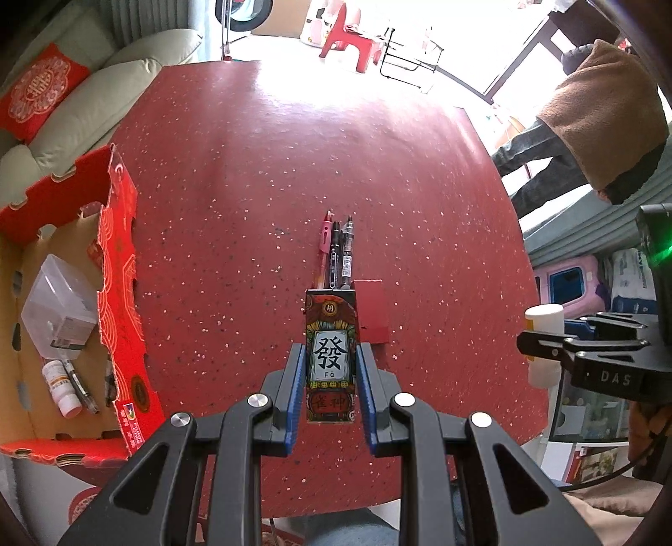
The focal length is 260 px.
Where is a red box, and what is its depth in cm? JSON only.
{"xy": [371, 311], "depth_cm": 26.9}
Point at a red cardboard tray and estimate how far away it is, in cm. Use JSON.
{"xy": [121, 269], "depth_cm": 18.1}
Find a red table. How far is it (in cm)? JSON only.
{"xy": [260, 168], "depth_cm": 29.4}
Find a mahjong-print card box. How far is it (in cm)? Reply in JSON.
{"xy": [330, 357], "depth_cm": 11.7}
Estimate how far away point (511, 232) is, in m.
0.384
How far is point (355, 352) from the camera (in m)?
0.117
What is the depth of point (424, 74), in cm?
158.8
